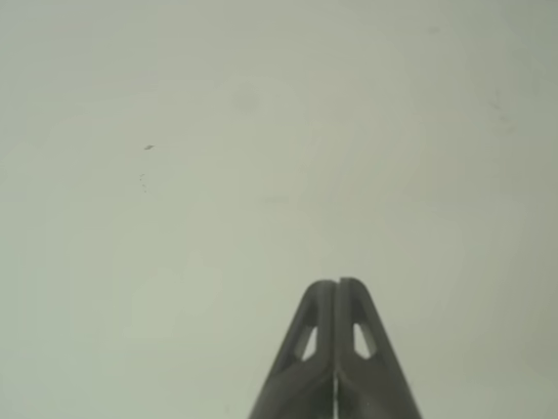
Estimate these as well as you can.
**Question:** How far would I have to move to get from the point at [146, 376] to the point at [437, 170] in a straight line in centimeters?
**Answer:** around 40.6 cm

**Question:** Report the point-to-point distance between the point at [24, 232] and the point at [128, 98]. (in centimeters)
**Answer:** around 17.3 cm

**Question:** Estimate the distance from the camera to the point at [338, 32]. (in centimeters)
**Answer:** around 51.4 cm

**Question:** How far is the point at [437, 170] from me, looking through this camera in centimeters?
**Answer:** around 55.0 cm

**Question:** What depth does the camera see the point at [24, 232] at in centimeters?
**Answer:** around 55.0 cm

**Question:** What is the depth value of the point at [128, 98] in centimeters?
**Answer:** around 52.4 cm

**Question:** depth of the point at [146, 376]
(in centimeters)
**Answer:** around 59.1 cm

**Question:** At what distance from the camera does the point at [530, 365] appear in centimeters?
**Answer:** around 61.2 cm

